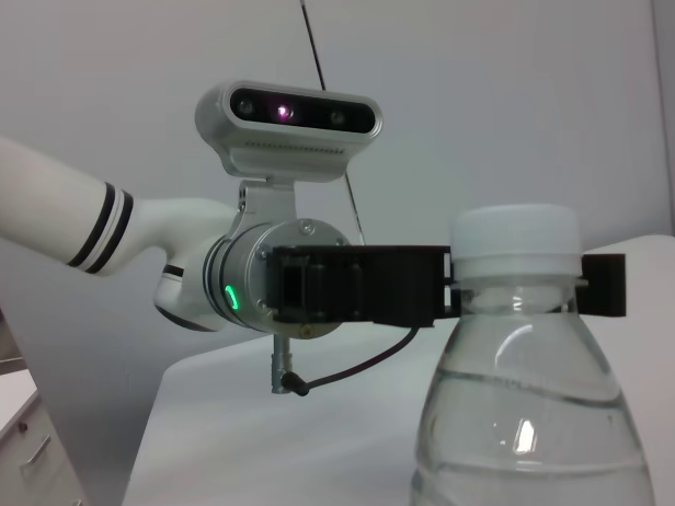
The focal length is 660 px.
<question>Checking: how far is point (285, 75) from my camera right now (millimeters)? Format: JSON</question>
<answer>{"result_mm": 702}</answer>
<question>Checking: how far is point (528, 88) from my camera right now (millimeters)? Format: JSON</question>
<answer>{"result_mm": 734}</answer>
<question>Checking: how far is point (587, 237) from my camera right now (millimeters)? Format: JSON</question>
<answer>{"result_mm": 798}</answer>
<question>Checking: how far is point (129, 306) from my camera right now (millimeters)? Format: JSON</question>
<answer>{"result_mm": 749}</answer>
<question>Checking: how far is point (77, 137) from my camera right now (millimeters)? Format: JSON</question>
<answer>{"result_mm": 694}</answer>
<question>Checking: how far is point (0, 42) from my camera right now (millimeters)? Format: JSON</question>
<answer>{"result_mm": 656}</answer>
